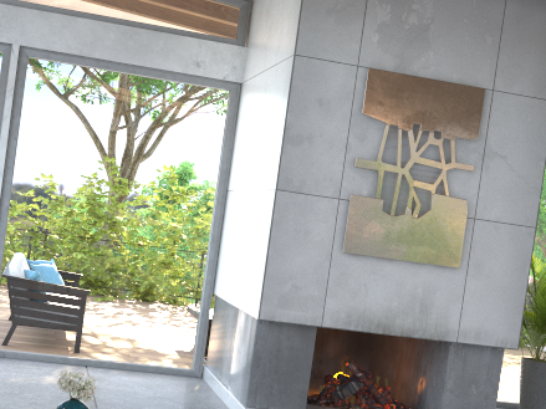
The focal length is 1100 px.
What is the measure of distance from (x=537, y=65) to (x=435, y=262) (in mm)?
1690

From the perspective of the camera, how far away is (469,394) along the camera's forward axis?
838 cm

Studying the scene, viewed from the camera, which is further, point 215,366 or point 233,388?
point 215,366

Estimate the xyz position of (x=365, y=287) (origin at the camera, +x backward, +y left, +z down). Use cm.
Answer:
(-807, -68, 61)

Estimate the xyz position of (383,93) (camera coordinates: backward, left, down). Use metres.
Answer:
(-8.04, -0.80, -0.80)

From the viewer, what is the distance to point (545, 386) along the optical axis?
948cm

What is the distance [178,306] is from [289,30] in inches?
116

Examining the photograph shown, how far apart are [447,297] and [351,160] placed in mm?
1261

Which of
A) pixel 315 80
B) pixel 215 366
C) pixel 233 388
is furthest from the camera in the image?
pixel 215 366

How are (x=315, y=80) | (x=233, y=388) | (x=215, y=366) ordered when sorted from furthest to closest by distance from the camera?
1. (x=215, y=366)
2. (x=233, y=388)
3. (x=315, y=80)

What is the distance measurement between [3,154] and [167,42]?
1.72m

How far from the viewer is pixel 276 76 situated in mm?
8461

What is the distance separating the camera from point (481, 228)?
8.25m

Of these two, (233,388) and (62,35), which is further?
(62,35)

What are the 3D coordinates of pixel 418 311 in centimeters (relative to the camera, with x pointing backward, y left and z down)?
(-815, -108, 80)

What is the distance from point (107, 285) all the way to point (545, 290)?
12.7ft

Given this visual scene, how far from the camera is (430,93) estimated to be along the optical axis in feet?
26.6

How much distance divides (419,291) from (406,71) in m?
1.62

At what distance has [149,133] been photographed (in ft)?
32.4

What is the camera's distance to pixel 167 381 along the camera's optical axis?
9.48 meters

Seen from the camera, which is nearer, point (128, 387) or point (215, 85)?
point (128, 387)

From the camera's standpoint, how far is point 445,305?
819 cm

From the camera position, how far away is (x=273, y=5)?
29.6 feet
